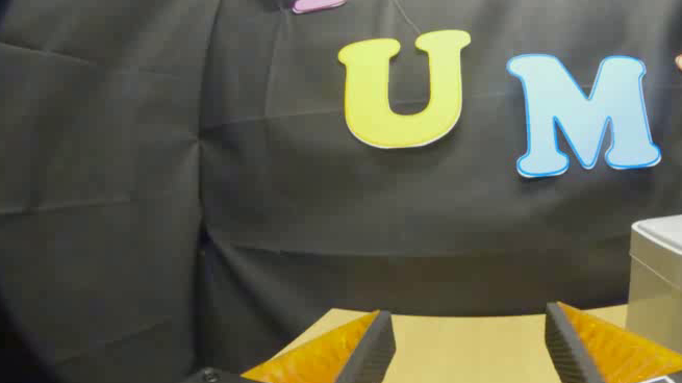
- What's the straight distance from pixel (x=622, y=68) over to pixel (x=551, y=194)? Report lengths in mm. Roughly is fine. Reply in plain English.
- I get 392 mm.
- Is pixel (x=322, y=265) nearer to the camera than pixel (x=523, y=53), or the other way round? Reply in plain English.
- Pixel (x=523, y=53), by the look of it.
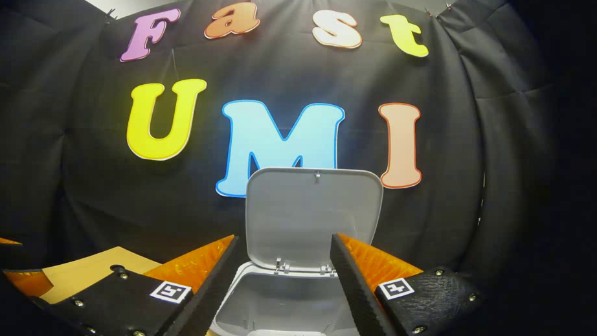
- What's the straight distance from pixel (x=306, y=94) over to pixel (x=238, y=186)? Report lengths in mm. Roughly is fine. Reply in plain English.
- I get 361 mm.
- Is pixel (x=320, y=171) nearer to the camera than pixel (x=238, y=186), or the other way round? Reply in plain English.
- Pixel (x=320, y=171), by the look of it.
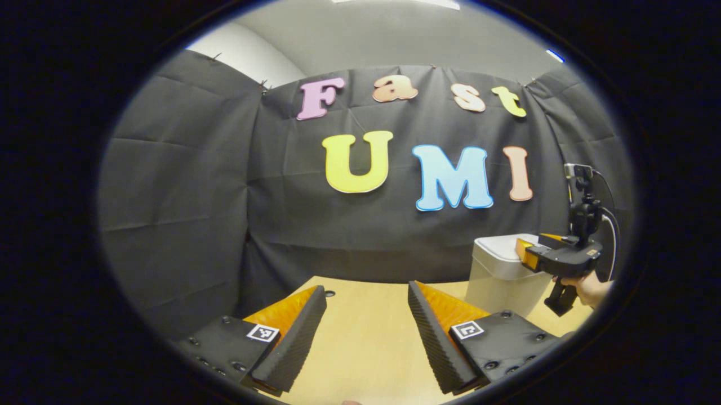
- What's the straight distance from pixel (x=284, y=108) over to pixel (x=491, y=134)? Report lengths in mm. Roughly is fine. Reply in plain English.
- I get 1129 mm.
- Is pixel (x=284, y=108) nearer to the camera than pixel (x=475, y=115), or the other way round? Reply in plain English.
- Pixel (x=475, y=115), by the look of it.
